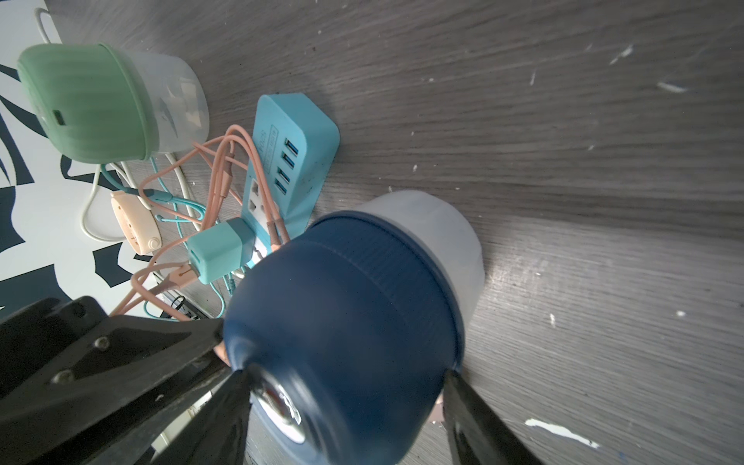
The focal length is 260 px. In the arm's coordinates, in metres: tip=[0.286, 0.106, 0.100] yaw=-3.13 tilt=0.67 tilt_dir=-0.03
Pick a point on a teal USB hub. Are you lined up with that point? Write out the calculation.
Teal USB hub: pixel (297, 137)
Going straight down, the gripper lands at: (360, 382)
Error right in the picture ~ -0.093 m
Error up in the picture ~ 0.068 m
Picture right, in the arm's axes = (cos(yaw), sin(yaw)) = (cos(-3.13), sin(-3.13)) = (-1.000, -0.012)
Picture up, in the arm's axes = (-sin(yaw), cos(yaw)) = (0.012, -1.000)
Move = error right * picture right + error up * picture up = -0.093 * (-1.000, -0.012) + 0.068 * (0.012, -1.000) = (0.094, -0.067) m
Target = tip + move = (0.286, 0.106) + (0.094, -0.067) = (0.380, 0.039) m
Distance to move = sqrt(0.094**2 + (-0.067)**2) = 0.115 m
Lined up (within 0.02 m)? 0.115 >= 0.02, so no
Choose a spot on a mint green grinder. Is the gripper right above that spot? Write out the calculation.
Mint green grinder: pixel (88, 104)
Going straight down, the gripper lands at: (360, 382)
Error right in the picture ~ -0.250 m
Error up in the picture ~ 0.085 m
Picture right, in the arm's axes = (cos(yaw), sin(yaw)) = (cos(-3.13), sin(-3.13)) = (-1.000, -0.012)
Picture up, in the arm's axes = (-sin(yaw), cos(yaw)) = (0.012, -1.000)
Move = error right * picture right + error up * picture up = -0.250 * (-1.000, -0.012) + 0.085 * (0.012, -1.000) = (0.251, -0.082) m
Target = tip + move = (0.286, 0.106) + (0.251, -0.082) = (0.537, 0.024) m
Distance to move = sqrt(0.251**2 + (-0.082)**2) = 0.264 m
Lined up (within 0.02 m)? 0.264 >= 0.02, so no
